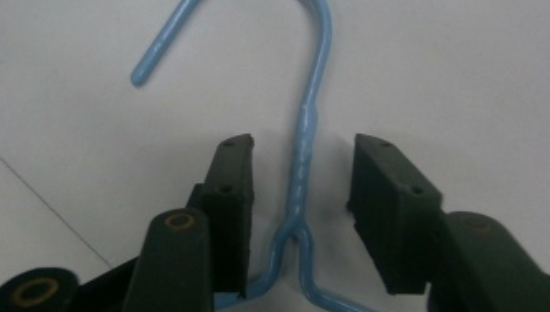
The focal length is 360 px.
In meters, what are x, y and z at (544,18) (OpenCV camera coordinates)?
(0.088, -0.045, 0.116)

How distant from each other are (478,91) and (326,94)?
0.049 m

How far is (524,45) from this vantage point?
4.55 inches

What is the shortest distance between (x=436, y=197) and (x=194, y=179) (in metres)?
0.070

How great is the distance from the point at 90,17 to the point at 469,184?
132 mm

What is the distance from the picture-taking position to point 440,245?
6.6 cm

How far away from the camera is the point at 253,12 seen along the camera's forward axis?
11.4 centimetres

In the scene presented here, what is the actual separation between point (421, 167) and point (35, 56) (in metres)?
0.127

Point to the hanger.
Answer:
(309, 147)

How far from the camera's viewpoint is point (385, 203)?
75mm

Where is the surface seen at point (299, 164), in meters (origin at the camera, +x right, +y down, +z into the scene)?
(0.007, 0.002, 0.110)

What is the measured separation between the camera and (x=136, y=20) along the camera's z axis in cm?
11.3

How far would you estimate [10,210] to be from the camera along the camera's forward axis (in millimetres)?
109

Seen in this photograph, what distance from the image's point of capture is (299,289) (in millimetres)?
110

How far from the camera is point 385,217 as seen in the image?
7.5cm
